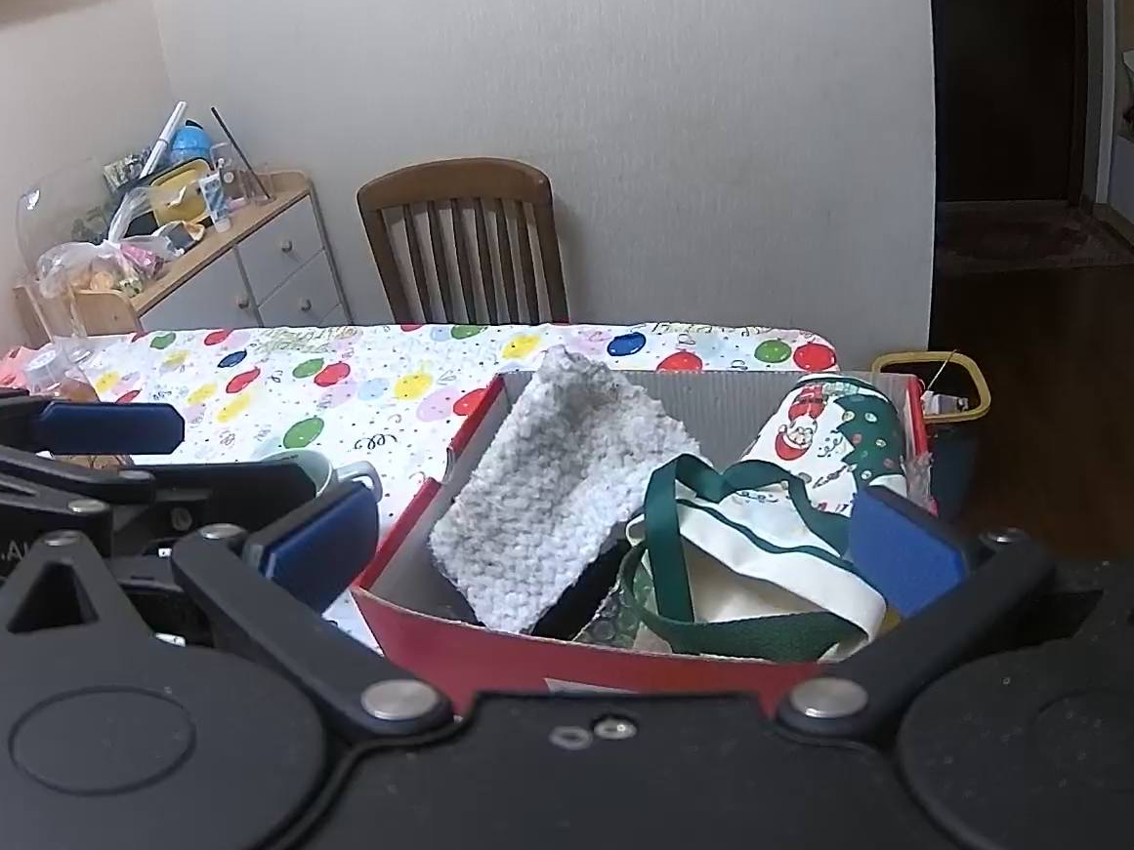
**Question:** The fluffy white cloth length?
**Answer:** approx. 5.9 inches

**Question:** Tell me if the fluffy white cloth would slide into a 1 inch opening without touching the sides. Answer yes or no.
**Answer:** no

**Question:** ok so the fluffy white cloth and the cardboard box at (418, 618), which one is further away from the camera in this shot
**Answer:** the fluffy white cloth

